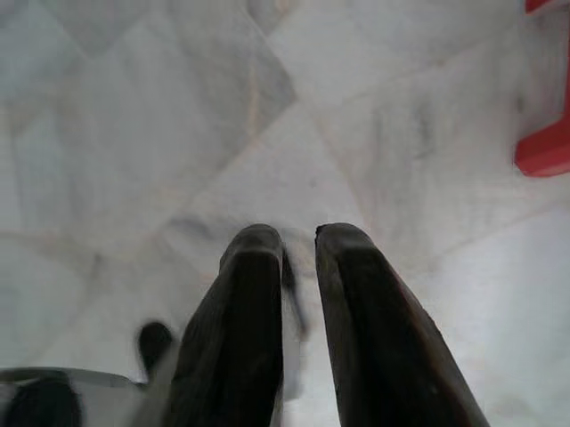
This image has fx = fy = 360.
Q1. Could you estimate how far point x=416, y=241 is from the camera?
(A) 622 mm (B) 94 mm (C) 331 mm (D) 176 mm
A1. A

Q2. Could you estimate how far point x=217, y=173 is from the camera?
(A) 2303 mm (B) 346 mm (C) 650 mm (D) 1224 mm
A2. C

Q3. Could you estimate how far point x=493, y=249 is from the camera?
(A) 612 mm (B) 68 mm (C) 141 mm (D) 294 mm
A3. A

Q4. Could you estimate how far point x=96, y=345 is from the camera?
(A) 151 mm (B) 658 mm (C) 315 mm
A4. B

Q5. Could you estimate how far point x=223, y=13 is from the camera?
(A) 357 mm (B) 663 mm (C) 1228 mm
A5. B

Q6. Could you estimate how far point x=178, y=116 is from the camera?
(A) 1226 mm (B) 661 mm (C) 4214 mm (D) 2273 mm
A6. B

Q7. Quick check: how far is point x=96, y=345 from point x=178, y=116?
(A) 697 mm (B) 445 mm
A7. B

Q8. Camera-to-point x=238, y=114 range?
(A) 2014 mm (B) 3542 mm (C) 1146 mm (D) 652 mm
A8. D

